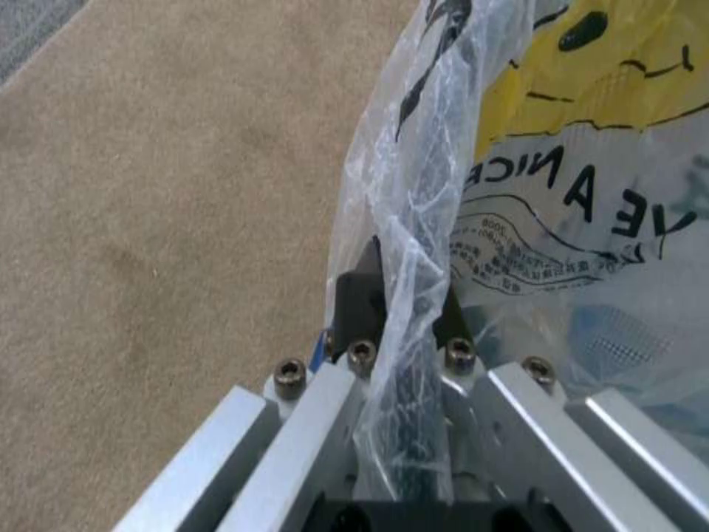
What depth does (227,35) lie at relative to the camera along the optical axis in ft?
1.855

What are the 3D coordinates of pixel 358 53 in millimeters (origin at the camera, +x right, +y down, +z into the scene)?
(5, -272, 608)

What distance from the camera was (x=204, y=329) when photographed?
419 mm

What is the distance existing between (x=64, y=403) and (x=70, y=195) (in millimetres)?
191

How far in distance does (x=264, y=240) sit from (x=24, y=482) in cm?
29.7

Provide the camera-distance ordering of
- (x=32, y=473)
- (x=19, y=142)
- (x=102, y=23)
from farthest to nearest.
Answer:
(x=102, y=23) > (x=19, y=142) > (x=32, y=473)

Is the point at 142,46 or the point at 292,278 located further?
the point at 142,46

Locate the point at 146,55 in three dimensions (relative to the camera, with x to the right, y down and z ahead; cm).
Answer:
(-30.7, -23.5, 52.5)

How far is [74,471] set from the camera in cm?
35.2

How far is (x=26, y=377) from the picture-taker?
369 millimetres

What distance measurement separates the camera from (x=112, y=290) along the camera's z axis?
41.3 cm

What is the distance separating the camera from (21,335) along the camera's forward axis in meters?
0.380

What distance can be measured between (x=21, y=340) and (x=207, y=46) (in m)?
0.380

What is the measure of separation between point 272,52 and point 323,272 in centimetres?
29.6

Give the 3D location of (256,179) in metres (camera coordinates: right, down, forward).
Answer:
(-0.135, -0.092, 0.496)

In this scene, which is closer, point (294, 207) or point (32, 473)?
point (32, 473)

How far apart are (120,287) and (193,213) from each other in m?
0.106

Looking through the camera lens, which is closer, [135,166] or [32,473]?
[32,473]

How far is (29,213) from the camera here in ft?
1.383

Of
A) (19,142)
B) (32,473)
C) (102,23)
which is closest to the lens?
(32,473)

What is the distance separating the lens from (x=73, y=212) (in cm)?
43.2

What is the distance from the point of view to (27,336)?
0.382m

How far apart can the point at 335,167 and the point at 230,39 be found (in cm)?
23.4
